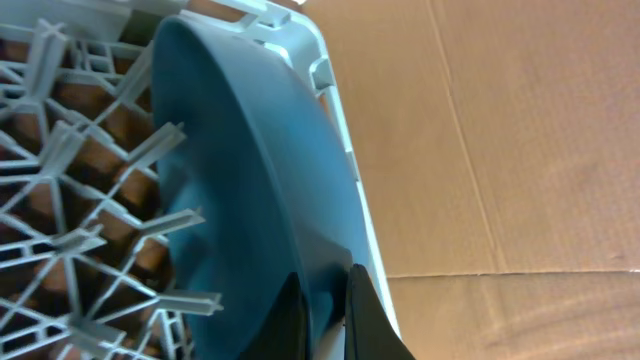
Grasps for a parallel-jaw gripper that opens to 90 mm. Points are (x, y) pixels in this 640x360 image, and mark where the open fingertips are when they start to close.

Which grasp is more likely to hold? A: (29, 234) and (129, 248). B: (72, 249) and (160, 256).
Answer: A

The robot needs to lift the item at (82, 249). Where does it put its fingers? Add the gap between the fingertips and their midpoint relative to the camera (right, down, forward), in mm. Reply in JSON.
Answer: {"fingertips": [[73, 215], [84, 268]], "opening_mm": 35, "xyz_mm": [-152, 40, 205]}

